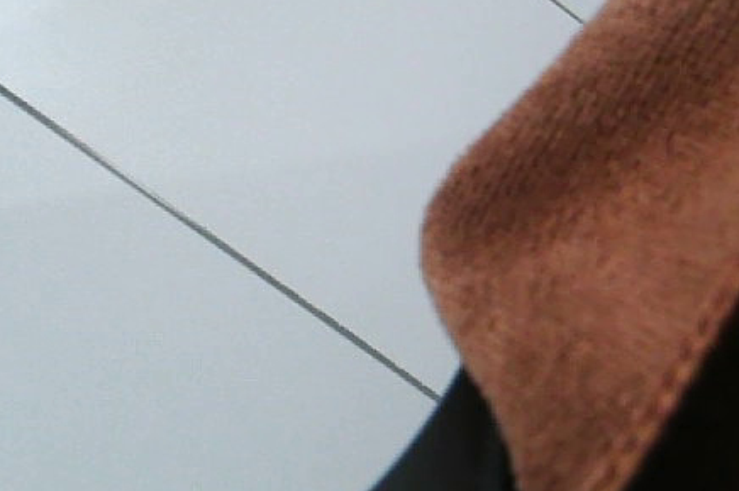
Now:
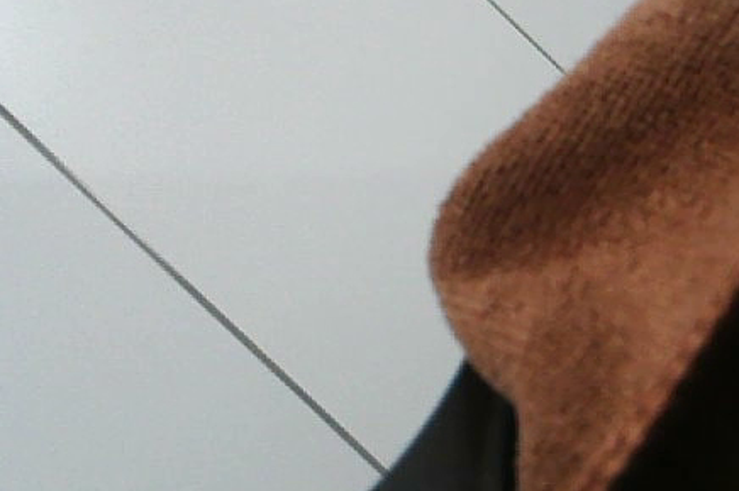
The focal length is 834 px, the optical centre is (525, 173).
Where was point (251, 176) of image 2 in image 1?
[330, 167]
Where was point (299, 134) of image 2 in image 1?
[367, 122]
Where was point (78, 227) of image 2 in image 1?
[182, 234]
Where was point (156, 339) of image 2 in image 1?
[270, 323]
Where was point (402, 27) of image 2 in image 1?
[447, 8]
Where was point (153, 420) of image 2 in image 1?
[280, 394]
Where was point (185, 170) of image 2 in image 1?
[269, 169]
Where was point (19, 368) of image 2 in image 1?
[152, 365]
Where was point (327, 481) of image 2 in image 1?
hidden
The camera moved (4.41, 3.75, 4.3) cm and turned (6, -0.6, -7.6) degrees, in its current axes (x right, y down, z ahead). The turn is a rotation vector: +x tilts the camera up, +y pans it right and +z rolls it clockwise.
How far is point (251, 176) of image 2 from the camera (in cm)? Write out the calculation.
In image 1: (330, 167)
Lens distortion: small
With the camera's turn undone = (330, 167) rotated by (-6, 0.6, 7.6) degrees = (335, 229)
Parallax in x = 335 − 251 = 84 px
Pixels from centre = 335 − 525 = -190 px
Depth = (focal length × move right − pixels from centre × move ahead) / parallax = (834 × 4.41 − (-190) × 4.3) / 84 = (3677.94 − (-817)) / 84 = 4494.94 / 84 = 53.5 cm
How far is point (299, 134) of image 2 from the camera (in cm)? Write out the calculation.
In image 1: (367, 122)
Lens distortion: small
With the camera's turn undone = (367, 122) rotated by (-6, 0.6, 7.6) degrees = (379, 189)
Parallax in x = 379 − 299 = 80 px
Pixels from centre = 379 − 525 = -146 px
Depth = (focal length × move right − pixels from centre × move ahead) / parallax = (834 × 4.41 − (-146) × 4.3) / 80 = (3677.94 − (-627.8)) / 80 = 4305.74 / 80 = 53.8 cm
